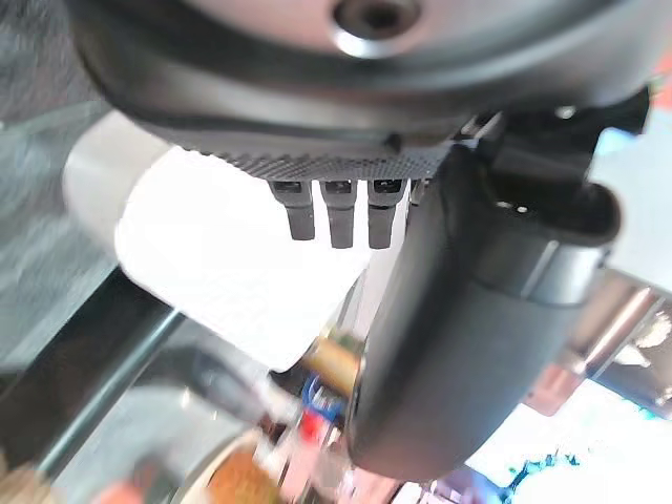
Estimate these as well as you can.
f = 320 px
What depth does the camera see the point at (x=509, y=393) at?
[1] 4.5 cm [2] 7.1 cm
2
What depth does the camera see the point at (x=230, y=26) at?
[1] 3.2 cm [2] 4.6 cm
2
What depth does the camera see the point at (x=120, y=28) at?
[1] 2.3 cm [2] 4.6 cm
2
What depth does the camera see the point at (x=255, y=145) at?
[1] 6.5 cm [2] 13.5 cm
1
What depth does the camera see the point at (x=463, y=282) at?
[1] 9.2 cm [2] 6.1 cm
2
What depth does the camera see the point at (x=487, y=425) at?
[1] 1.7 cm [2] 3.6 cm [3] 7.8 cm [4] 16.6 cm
3
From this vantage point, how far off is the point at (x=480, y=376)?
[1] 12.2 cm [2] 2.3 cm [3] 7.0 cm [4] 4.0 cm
3
